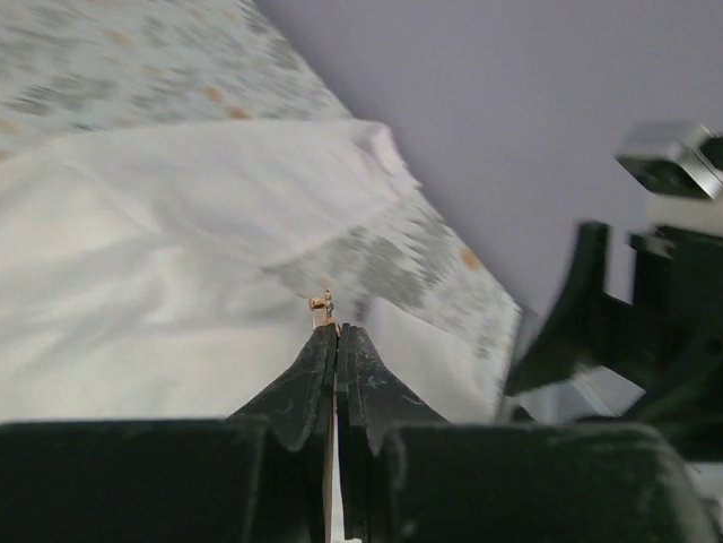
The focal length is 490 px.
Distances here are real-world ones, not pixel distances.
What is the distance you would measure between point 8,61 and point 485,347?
61.0 cm

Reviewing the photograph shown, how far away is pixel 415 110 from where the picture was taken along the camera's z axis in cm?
71.4

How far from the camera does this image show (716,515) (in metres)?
0.778

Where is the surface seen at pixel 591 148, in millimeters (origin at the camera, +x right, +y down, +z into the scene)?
(305, -163, 651)

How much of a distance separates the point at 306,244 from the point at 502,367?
0.335m

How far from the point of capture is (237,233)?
0.475 m

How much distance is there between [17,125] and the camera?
14.93 inches

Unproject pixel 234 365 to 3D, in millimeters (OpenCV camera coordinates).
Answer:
(-103, 76, 388)

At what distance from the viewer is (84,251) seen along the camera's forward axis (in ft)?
1.187

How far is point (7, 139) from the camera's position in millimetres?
369

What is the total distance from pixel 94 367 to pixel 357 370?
29.0cm

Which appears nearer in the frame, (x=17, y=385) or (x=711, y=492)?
(x=17, y=385)

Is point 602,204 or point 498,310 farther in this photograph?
point 498,310

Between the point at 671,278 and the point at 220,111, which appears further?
the point at 220,111

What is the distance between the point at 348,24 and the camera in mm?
683

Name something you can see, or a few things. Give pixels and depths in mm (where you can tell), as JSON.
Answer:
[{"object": "shirt", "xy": [96, 249], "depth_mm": 368}, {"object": "brooch", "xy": [325, 307]}]

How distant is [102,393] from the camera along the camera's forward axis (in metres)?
0.321

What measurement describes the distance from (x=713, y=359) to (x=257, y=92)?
1.786 feet
